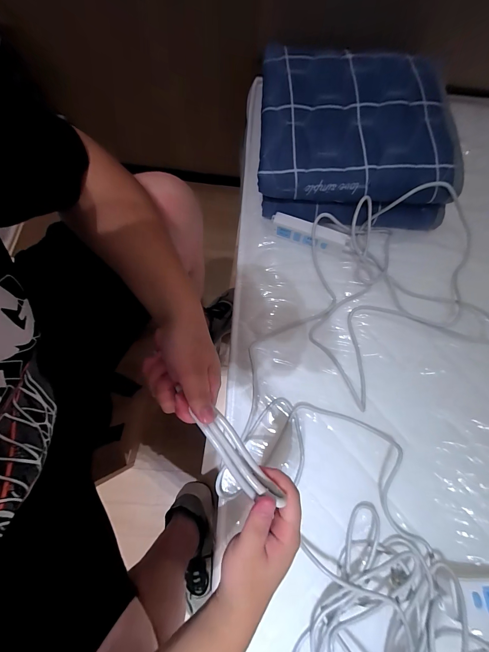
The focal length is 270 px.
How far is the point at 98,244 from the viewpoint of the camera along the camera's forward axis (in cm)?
30.3

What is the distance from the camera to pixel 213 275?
1177 millimetres

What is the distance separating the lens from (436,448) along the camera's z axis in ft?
1.635

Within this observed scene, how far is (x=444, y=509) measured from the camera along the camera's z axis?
1.538 feet

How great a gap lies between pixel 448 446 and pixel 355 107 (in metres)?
0.714

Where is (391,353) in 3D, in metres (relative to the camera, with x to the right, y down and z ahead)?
(0.320, 0.060, 0.553)

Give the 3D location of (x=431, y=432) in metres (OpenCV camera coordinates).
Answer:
(0.380, 0.214, 0.508)

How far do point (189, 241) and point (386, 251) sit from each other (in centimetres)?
46.9

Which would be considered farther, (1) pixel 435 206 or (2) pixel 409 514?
(1) pixel 435 206

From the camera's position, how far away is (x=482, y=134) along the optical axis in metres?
0.676

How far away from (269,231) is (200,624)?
2.090ft

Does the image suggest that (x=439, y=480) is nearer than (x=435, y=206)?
Yes

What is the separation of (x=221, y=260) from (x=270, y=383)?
2.409 feet

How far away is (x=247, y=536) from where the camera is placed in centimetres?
24.5

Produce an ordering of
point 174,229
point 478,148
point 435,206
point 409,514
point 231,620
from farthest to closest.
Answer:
point 478,148, point 435,206, point 409,514, point 174,229, point 231,620

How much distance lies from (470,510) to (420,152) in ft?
2.297

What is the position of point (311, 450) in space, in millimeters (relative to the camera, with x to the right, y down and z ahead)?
(136, 244, 518)

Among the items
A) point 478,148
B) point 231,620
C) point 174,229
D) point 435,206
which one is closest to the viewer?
point 231,620

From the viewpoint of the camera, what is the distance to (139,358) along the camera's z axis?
1.057m

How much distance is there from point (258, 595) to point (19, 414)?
0.914 ft

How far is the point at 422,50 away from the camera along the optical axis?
0.576 m

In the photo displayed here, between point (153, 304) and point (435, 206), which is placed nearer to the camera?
point (153, 304)

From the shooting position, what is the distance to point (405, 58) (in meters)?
0.559
